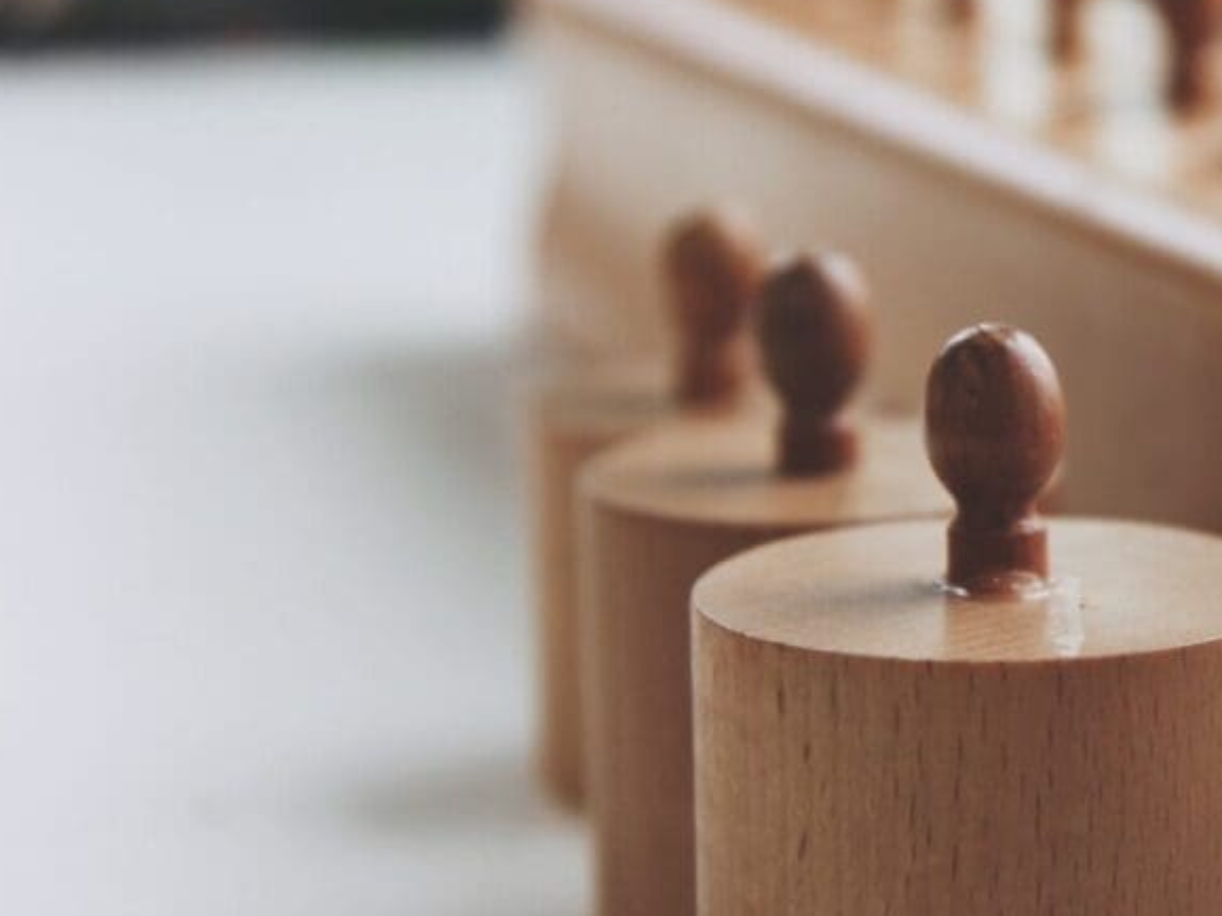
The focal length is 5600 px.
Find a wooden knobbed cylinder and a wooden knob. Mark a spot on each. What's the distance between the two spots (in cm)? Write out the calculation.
Wooden knobbed cylinder: pixel (1001, 881), depth ≈ 51.6 cm
Wooden knob: pixel (995, 454), depth ≈ 53.6 cm
Offset in the image plane ≈ 3.9 cm
Depth offset = 53.6 - 51.6 = 2.0 cm
Total distance = √(offset in the image plane² + depth offset²) = √(3.9² + 2.0²) = 4.4 cm
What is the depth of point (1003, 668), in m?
0.513
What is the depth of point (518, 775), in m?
0.687
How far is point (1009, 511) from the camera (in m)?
0.540
